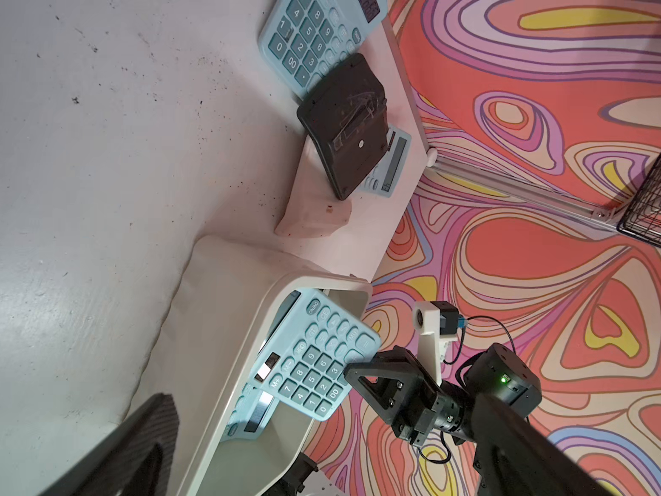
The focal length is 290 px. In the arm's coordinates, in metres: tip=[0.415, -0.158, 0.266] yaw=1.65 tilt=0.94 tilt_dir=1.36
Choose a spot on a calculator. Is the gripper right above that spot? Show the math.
Calculator: pixel (319, 339)
Spot straight below the gripper: (71, 183)
Error right in the image ≈ 0.101 m
Error up in the image ≈ -0.179 m
Image right, in the arm's axes = (cos(yaw), sin(yaw)) = (cos(1.65), sin(1.65)) = (-0.079, 0.997)
Image up, in the arm's axes = (-sin(yaw), cos(yaw)) = (-0.997, -0.079)
Move = error right · image right + error up · image up = 0.101 · (-0.079, 0.997) + (-0.179) · (-0.997, -0.079) = (0.170, 0.115) m
Goal = tip + move = (0.415, -0.158) + (0.170, 0.115) = (0.585, -0.043) m
Distance to move = √(0.170² + 0.115²) = 0.205 m
Lined up (within 0.02 m)? 0.205 ≥ 0.02, so no
